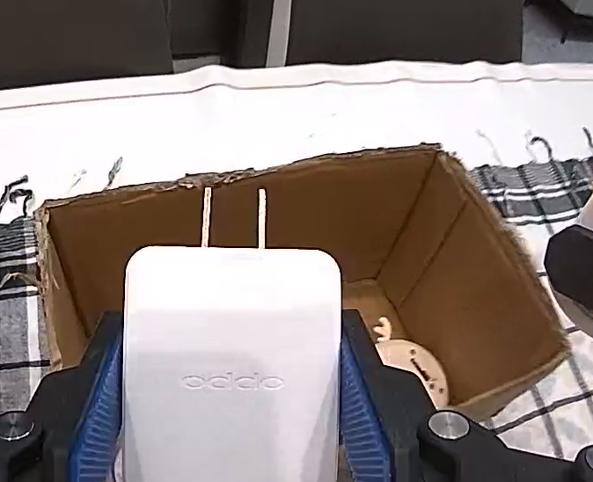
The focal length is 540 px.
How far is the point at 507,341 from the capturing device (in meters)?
0.29

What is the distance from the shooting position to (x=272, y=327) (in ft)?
0.35

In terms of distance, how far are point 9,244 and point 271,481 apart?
36.6cm

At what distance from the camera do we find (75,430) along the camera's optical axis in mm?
78

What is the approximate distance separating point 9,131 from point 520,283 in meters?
0.47

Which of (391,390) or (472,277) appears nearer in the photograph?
(391,390)

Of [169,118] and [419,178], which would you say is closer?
[419,178]

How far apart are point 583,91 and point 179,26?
4.460 ft

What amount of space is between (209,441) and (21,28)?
0.54 metres

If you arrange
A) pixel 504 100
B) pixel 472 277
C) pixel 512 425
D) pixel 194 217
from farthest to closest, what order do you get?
pixel 504 100 → pixel 512 425 → pixel 472 277 → pixel 194 217

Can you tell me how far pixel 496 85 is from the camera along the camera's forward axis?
25.47 inches

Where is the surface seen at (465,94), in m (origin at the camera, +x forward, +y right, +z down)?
(0.622, 0.210, -0.173)

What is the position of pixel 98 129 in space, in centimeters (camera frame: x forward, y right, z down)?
(49.0, -19.1, -10.6)

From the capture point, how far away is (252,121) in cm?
53.0

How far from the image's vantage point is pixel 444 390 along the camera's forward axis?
33.6 cm

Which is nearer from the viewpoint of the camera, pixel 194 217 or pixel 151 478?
pixel 151 478

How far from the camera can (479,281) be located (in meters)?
0.31

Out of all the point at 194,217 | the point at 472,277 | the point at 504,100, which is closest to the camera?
the point at 194,217

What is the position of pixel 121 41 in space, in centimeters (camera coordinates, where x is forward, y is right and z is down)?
(52.8, -18.4, -21.2)

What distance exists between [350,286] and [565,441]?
21.6 cm

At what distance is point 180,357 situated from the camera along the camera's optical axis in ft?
0.34

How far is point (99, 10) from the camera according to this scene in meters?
0.50

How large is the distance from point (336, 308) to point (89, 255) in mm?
205
